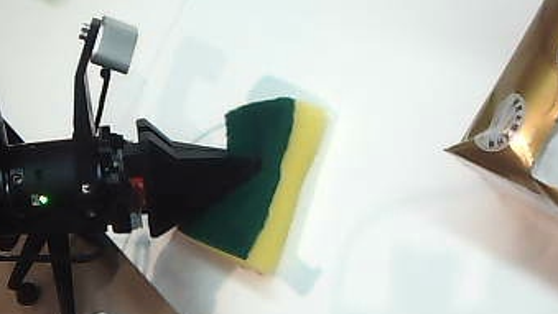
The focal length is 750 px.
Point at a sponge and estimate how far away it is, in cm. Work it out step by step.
Location: (279, 130)
Endpoints: (226, 253), (288, 99)
Apparent size = √((288 - 226)² + (253 - 99)²) = 166 px
Real size ≈ 10.5 cm
Depth = focal length · real size / apparent size = 750 · 10.5 / 166 = 47.4 cm
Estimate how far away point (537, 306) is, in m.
0.321
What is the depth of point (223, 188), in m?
0.465
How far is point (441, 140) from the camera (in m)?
0.383
